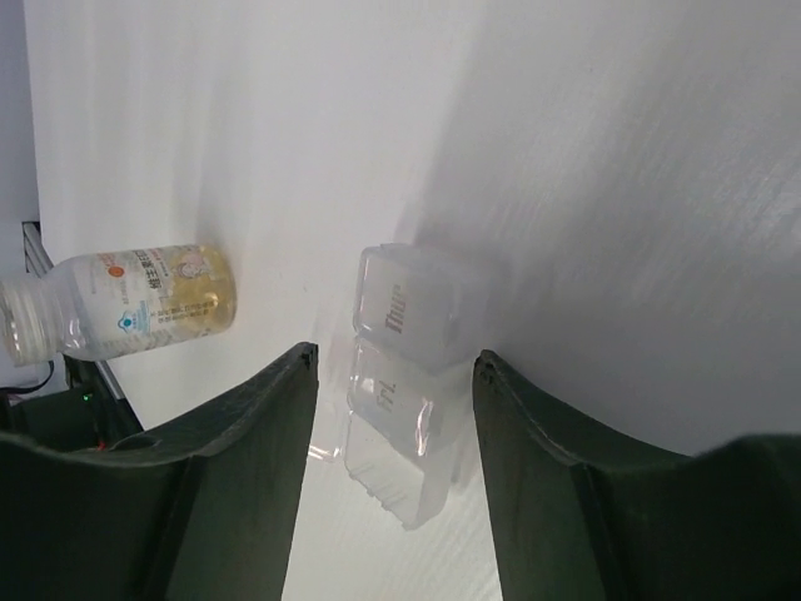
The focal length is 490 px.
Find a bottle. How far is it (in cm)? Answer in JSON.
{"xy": [107, 306], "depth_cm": 21.5}
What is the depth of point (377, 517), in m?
0.202
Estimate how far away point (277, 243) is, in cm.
22.0
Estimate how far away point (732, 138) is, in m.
0.096
